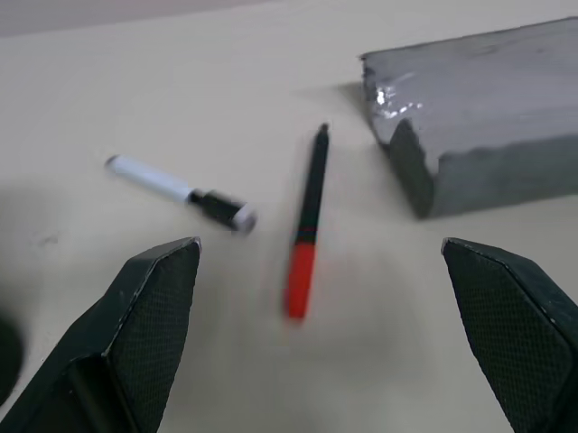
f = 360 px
Of the point at (382, 133) and the black marker @ (306, 235), which has the smaller depth?
=> The black marker @ (306, 235).
What distance is the white marker @ (176, 189) from the camera at? In millimeters, please.
=> About 197 mm.
What's the difference between how far the point at (367, 113) is and how far the point at (47, 316) is from the camera? In millimeters, please.
=> About 77 mm.
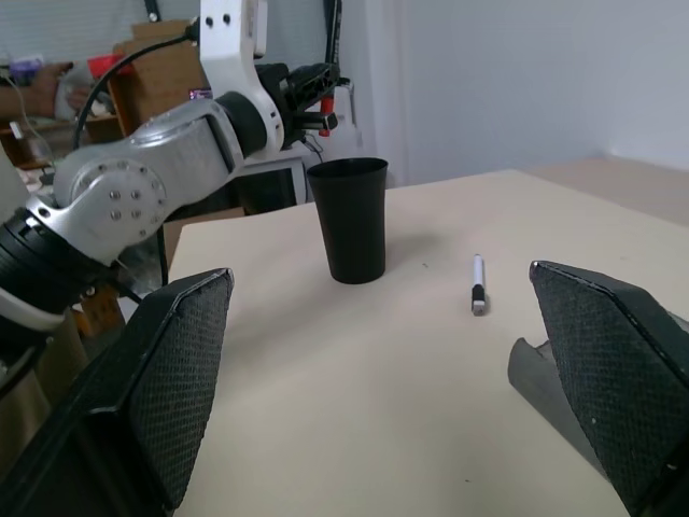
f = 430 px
Of the point at (548, 310) and the cup @ (349, 219), which has the smaller depth?
=> The point at (548, 310).
What distance is the point at (593, 423) from the camera at? In millimeters, please.
=> About 76 mm.
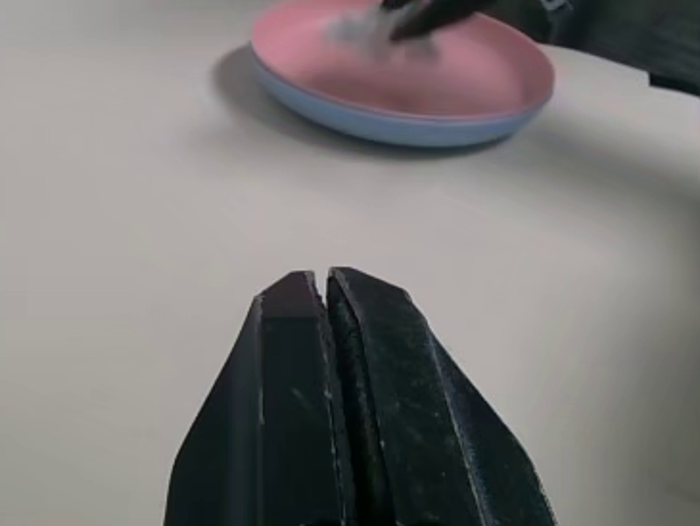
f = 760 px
Of the point at (411, 323) and the light blue plate @ (376, 123), which has the smaller depth?
=> The point at (411, 323).
What distance is the point at (430, 421) from the camera at? In millimeters, please.
=> About 68 mm.
